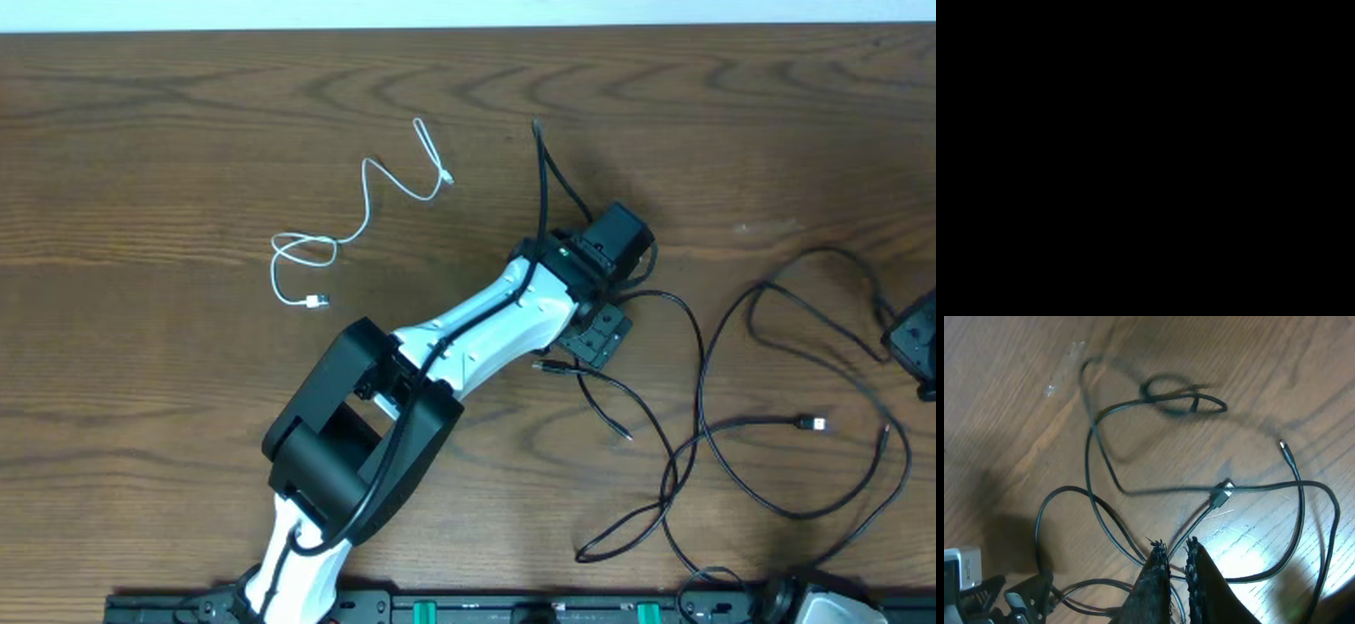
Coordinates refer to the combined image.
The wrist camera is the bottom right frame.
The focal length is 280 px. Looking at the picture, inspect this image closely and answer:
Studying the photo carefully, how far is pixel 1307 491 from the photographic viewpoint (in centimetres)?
28.6

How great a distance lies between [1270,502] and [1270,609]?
0.13 meters

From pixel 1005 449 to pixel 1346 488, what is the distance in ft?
1.38

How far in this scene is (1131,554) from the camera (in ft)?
1.17

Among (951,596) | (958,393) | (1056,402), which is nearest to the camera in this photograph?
(951,596)

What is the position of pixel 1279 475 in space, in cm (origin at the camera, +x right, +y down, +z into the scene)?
(14.2, 0.6, 29.3)

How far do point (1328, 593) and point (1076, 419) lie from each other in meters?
0.36

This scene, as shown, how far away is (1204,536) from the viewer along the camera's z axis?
325 mm

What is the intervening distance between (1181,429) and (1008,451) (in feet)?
0.79

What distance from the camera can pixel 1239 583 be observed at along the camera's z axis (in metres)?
0.32

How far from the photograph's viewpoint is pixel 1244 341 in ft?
0.94

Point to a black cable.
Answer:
(1105,513)

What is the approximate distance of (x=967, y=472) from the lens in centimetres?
41.5

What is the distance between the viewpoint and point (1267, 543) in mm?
305

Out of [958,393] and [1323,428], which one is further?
[958,393]

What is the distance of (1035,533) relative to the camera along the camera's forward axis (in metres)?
0.39

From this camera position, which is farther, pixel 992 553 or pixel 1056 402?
pixel 992 553

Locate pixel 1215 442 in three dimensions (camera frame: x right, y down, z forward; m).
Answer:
(0.075, -0.031, 0.309)

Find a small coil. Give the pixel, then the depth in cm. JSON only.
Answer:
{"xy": [1177, 402], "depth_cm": 31.6}
